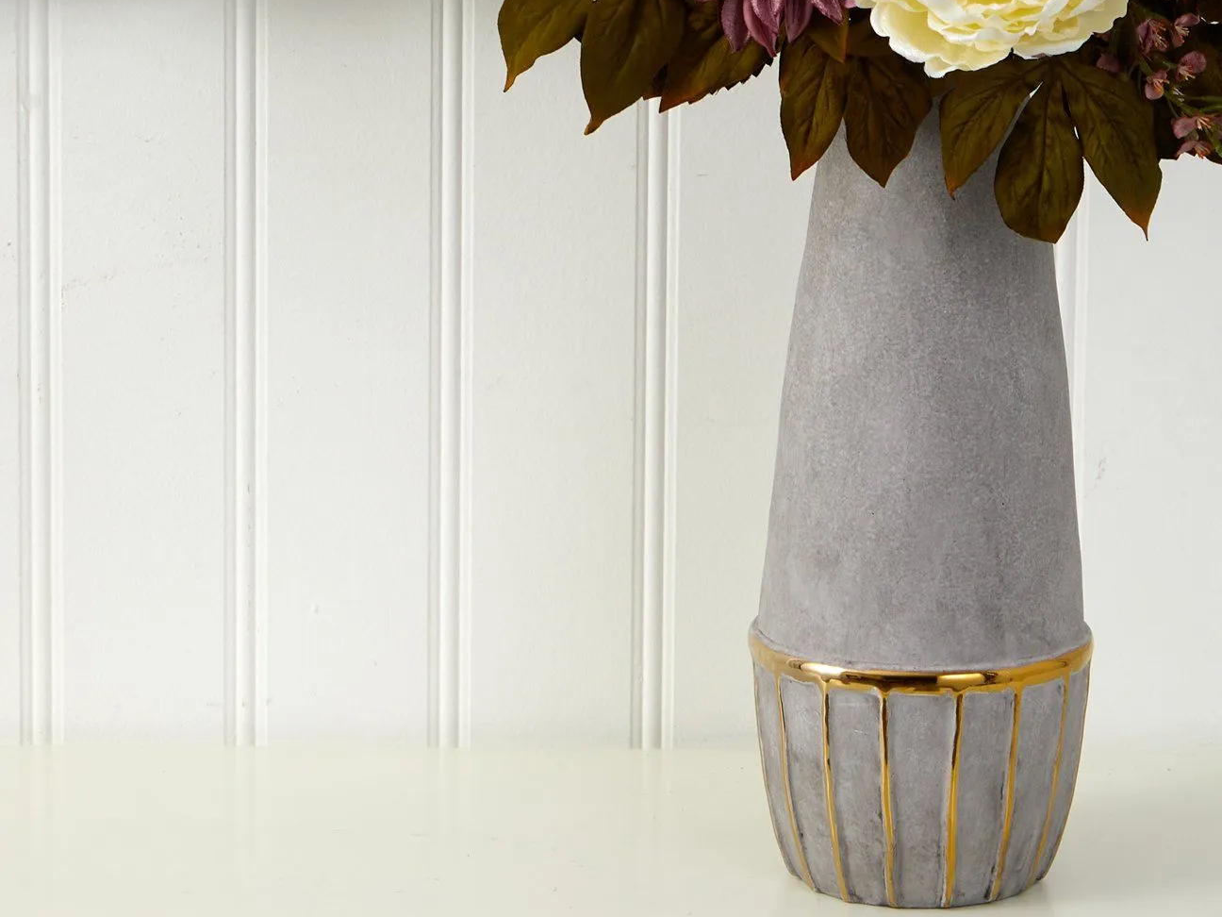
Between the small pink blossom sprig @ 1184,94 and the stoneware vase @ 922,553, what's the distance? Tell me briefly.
Around 21.1 cm.
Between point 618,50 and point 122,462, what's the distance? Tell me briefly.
Around 41.6 cm.
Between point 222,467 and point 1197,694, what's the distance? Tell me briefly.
Around 48.5 cm.
